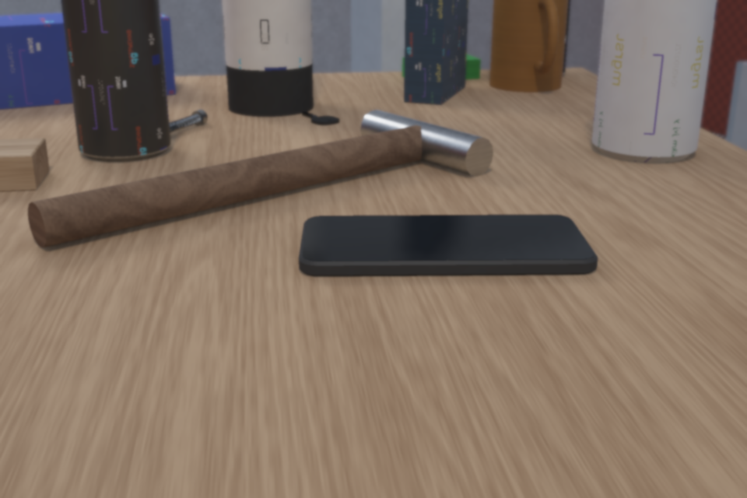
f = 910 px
Q: What's the camera's distance to the key at pixel (321,119)?
A: 75.5 centimetres
Q: Calculate the distance from the surface at (20,10) to the phone at pixel (444,246).
A: 307.7 centimetres
Q: Along the viewing direction, how far away is the surface at (298,294)?
A: 42.8 centimetres
Q: What's the camera's distance to the hammer at pixel (257,177)?
A: 54.7 centimetres
